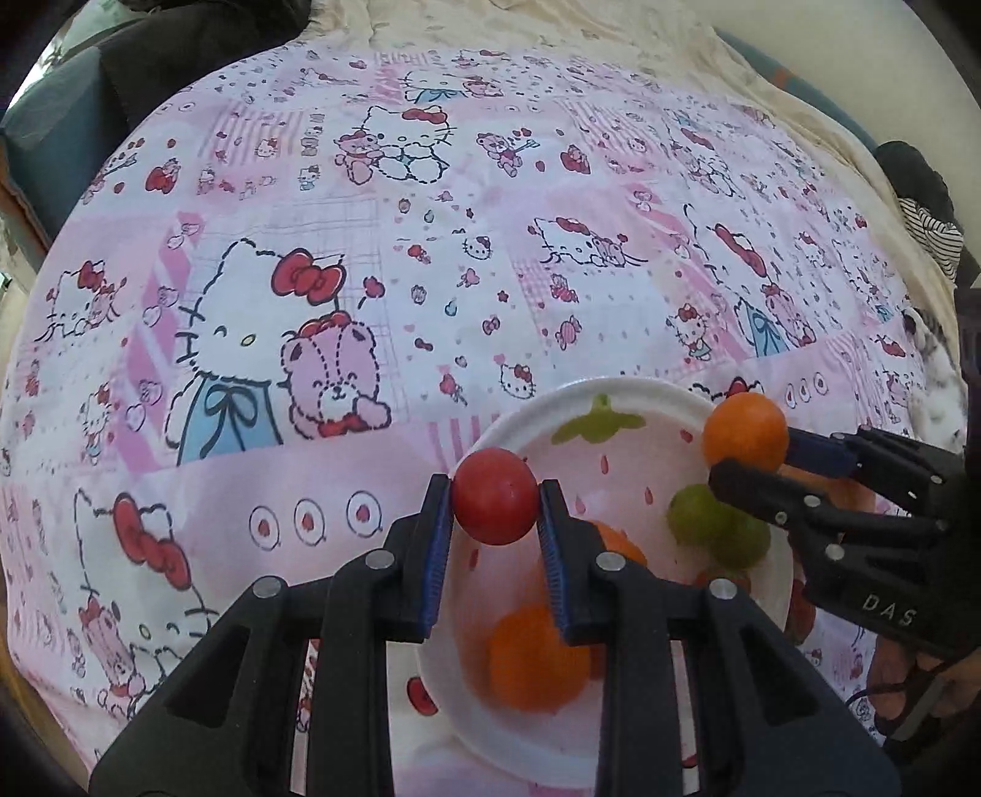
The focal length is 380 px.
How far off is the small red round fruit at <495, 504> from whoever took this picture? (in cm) 10.2 cm
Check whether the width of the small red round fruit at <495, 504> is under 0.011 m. no
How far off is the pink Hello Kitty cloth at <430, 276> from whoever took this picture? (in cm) 18.7 cm
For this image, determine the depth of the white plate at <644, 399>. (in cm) 17.5 cm
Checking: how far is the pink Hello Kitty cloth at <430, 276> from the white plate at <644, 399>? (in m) 0.125 m
